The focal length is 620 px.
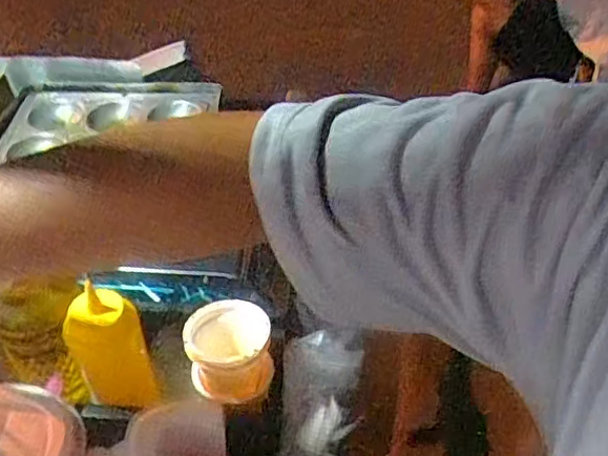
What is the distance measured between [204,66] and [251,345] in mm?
490

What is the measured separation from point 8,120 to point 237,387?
0.470 m

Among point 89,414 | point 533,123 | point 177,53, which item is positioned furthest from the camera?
point 177,53

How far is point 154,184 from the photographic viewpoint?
340 millimetres

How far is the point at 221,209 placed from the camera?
0.352 metres

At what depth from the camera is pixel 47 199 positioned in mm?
330

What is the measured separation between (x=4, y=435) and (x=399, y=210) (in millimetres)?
350

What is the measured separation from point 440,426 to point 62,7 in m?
0.776

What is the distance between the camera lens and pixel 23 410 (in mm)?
468

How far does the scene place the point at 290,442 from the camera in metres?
0.549

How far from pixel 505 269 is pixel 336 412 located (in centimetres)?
32.4

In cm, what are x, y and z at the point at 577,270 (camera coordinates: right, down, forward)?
(11.5, 1.8, 25.8)

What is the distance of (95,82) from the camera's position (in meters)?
0.781

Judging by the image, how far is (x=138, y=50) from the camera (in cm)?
94.8

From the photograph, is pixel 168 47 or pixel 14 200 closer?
pixel 14 200

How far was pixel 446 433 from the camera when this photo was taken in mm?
549

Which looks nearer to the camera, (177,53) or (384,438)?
(384,438)

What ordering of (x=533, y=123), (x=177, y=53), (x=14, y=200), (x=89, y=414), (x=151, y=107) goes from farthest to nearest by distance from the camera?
1. (x=177, y=53)
2. (x=151, y=107)
3. (x=89, y=414)
4. (x=14, y=200)
5. (x=533, y=123)

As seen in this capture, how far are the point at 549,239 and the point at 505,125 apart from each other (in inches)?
2.16

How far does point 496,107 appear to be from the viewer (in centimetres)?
28.4

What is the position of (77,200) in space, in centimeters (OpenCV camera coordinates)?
(-12.2, -1.5, 33.3)

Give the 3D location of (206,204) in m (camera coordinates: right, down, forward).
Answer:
(-0.055, -0.013, 0.349)

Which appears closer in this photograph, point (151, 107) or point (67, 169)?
point (67, 169)
